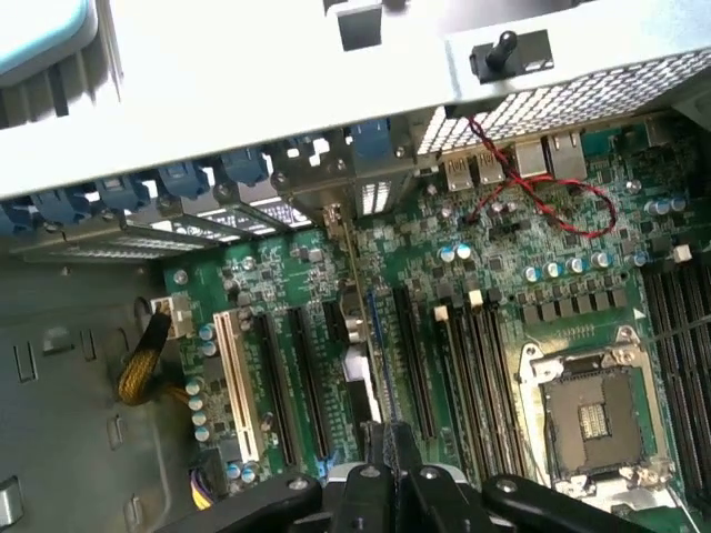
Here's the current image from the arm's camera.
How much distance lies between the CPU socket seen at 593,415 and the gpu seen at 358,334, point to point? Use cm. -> 16.0 cm
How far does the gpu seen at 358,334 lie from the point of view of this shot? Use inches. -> 7.6 in
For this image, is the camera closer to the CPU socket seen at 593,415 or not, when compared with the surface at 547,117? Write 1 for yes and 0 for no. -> 0
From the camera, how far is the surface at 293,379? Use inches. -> 10.2 in
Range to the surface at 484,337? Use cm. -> 25.1 cm
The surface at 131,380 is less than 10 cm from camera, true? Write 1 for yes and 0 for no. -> 0
